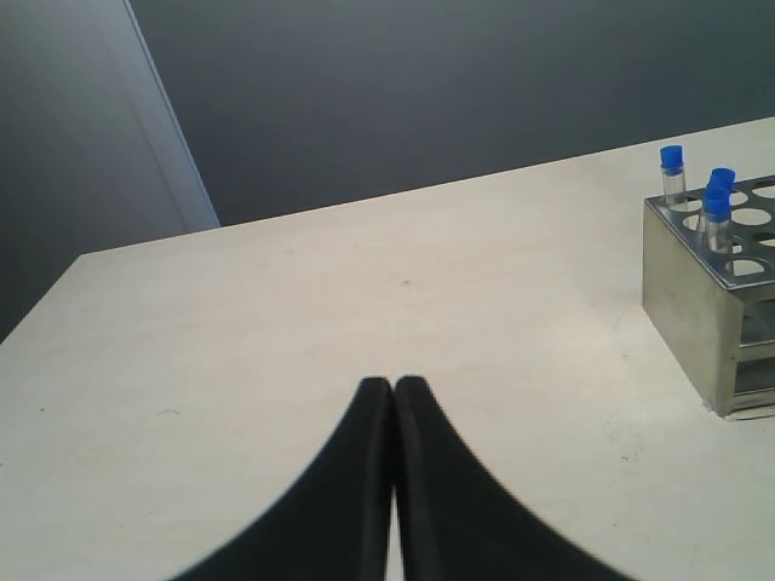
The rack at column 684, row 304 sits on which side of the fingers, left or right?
Right.

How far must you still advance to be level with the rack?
Around 23.2 cm.

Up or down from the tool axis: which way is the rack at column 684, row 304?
Down.

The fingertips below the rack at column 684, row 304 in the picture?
Yes.

